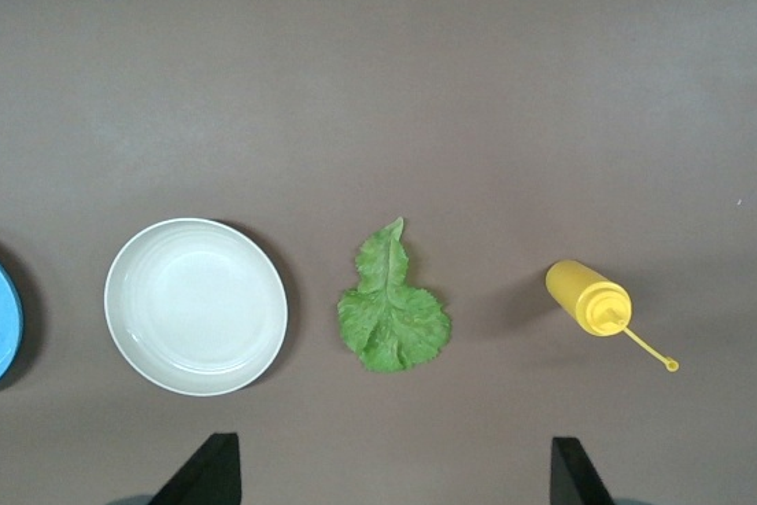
Which side of the green lettuce leaf is the inner side, facing the yellow squeeze bottle @ column 598, row 302, in the image, left or right?
right
Is the pixel column number of the yellow squeeze bottle @ column 598, row 302 lower than that of the image's centre column?
no
